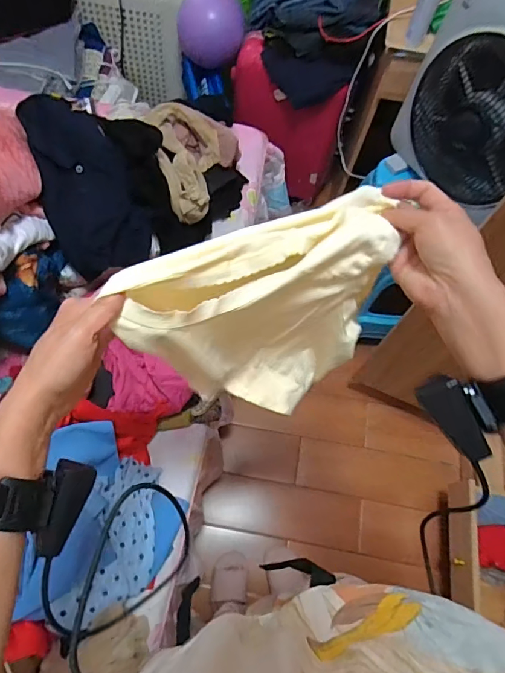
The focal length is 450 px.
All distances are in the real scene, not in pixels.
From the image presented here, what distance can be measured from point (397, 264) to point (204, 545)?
1.116 metres

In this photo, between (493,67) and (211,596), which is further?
(211,596)

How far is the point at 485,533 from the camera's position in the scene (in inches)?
45.85

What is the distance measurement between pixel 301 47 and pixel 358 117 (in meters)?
0.311

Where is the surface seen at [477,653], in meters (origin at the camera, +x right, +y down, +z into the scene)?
(0.126, 0.180, 0.256)

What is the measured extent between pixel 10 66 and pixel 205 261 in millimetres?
1474

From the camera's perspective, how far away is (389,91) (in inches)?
48.00

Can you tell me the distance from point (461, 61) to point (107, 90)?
1.076 m

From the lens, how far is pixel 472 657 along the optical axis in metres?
0.255

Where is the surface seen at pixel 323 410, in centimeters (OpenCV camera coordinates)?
(23.6, 24.9, 151.8)

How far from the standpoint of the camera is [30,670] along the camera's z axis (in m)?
0.672

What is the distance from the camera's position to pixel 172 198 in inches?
38.04

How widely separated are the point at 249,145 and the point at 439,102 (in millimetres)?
459

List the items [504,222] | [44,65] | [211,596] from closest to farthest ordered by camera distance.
[504,222] < [211,596] < [44,65]

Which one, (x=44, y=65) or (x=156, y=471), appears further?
(x=44, y=65)

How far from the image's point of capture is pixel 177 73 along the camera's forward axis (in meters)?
1.596

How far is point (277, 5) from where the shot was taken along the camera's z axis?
1285mm

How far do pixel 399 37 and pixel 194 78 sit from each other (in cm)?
66.1

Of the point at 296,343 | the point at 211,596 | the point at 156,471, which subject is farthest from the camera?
the point at 211,596

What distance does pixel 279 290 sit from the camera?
0.396 meters

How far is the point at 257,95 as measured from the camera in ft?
4.688

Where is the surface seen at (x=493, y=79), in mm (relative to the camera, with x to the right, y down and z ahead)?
(474, -507, 931)

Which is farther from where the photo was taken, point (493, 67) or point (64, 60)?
point (64, 60)
